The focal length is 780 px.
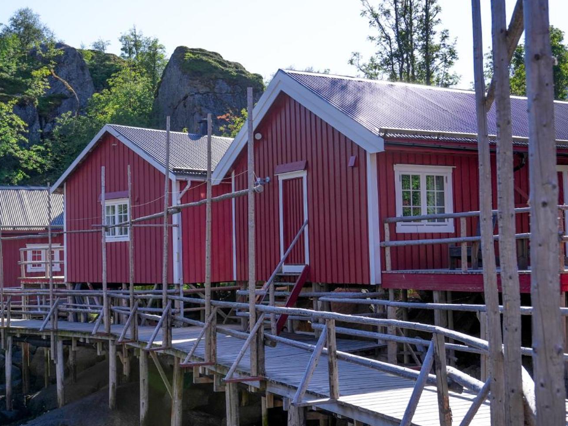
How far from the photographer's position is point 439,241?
11.8 m

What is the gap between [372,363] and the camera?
8.32 metres

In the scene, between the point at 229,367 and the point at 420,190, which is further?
the point at 420,190

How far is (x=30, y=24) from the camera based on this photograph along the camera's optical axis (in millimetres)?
75695

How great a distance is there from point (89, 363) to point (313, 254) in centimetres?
955

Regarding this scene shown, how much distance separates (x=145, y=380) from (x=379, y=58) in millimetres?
25398

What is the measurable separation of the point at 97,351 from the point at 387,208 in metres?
9.69

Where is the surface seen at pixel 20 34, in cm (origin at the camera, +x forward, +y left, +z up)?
(7484, 2558, 1737)

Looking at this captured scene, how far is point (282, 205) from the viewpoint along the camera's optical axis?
1621cm

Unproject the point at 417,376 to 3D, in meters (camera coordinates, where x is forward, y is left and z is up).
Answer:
(7.29, -1.23, -1.52)

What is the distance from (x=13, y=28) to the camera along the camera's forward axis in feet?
248

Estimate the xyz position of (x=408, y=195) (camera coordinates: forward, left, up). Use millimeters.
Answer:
(14259, -2254, 309)

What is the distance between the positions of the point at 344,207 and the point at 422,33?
2376 centimetres

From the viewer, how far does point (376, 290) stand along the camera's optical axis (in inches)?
570

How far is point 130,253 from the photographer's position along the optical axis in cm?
1524

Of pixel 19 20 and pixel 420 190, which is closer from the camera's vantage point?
pixel 420 190

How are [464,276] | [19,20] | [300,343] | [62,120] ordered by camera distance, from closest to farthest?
[300,343] < [464,276] < [62,120] < [19,20]

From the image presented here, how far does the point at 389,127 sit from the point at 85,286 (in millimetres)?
13088

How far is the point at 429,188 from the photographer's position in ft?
47.4

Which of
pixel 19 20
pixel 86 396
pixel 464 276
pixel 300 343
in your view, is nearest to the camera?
pixel 300 343

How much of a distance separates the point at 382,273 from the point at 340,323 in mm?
2202

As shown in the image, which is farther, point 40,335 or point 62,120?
point 62,120

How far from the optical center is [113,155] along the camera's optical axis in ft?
70.0
